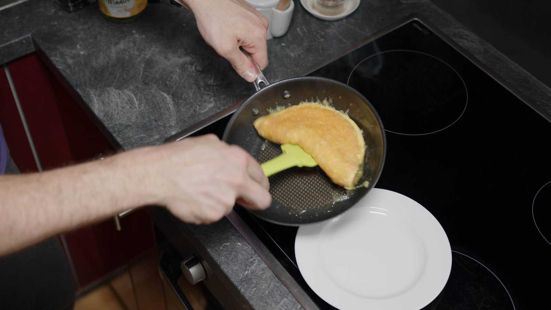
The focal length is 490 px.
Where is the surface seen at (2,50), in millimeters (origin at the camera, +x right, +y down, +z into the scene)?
(-564, -217, 1016)

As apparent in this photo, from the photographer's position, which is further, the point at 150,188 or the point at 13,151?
the point at 13,151

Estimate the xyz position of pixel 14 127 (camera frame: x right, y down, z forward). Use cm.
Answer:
(-61, -6, 115)

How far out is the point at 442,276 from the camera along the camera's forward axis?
2.31 feet

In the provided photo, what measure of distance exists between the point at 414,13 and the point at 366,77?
216mm

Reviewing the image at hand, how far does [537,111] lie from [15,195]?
0.87m

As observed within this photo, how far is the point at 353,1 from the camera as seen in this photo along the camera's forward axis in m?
1.12

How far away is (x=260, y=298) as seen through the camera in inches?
28.0

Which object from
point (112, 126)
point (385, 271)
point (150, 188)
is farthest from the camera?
point (112, 126)

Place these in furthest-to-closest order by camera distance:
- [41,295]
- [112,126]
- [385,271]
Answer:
[41,295] > [112,126] > [385,271]

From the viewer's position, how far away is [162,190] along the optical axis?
0.61 metres

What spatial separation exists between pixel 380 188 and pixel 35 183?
51cm

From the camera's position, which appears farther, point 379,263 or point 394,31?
point 394,31

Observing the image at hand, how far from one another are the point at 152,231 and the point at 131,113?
19.6 inches

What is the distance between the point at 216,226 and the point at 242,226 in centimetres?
5

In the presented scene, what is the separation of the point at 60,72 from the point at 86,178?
48 centimetres

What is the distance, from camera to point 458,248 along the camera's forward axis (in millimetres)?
759

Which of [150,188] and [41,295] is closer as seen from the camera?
[150,188]

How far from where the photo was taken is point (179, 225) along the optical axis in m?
0.79

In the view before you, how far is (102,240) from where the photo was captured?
1.47 m

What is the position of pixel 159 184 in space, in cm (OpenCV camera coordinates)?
(-14, 4, 61)

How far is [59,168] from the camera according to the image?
612 mm

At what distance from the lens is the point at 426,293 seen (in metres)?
0.69
